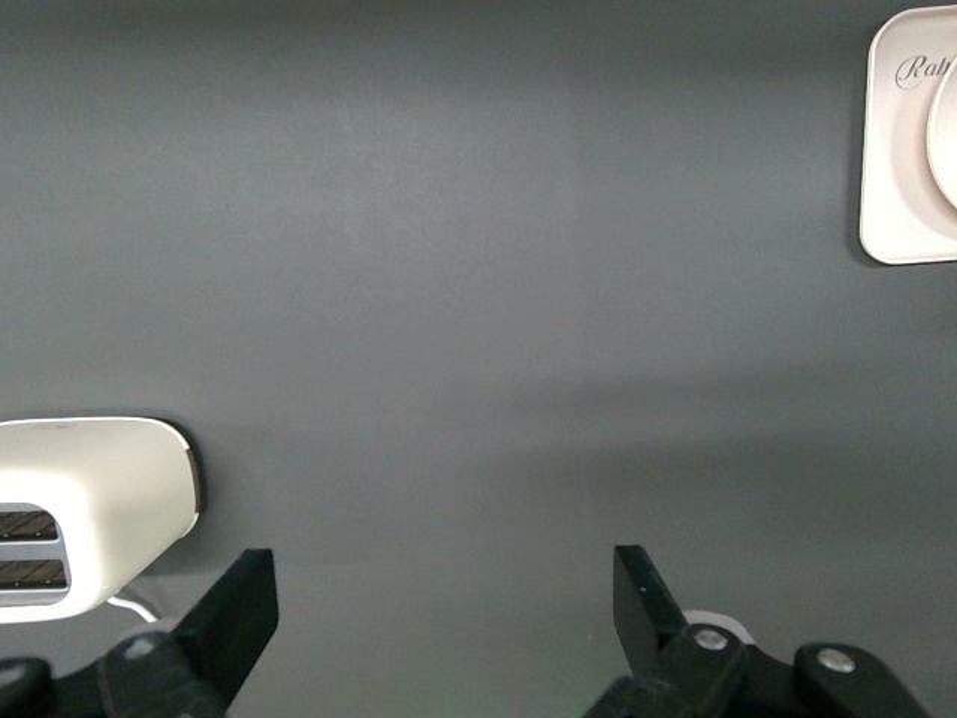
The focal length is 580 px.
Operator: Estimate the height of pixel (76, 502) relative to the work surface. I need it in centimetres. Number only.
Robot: 16
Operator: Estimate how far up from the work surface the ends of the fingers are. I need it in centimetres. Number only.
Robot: 41
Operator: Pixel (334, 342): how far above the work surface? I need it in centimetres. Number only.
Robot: 0
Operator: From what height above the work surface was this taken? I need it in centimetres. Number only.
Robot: 56
